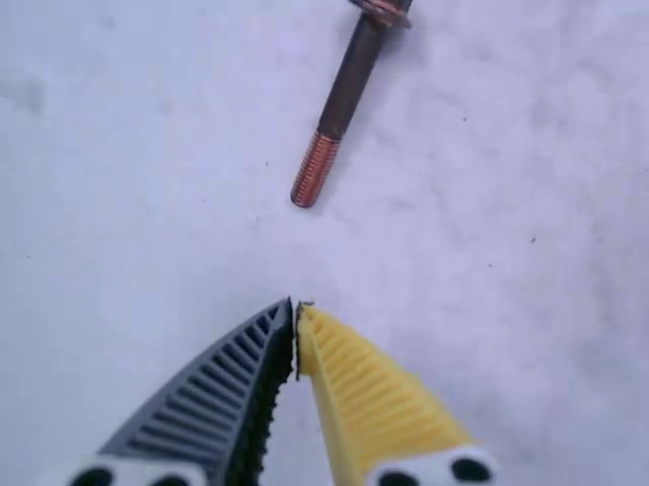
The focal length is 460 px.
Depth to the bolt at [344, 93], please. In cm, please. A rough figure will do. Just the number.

14

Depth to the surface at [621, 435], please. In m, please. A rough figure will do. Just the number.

0.16

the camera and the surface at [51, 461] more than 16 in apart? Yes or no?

No

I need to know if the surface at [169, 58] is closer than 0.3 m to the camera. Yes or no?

Yes

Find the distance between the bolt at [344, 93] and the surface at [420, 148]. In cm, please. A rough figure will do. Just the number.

3

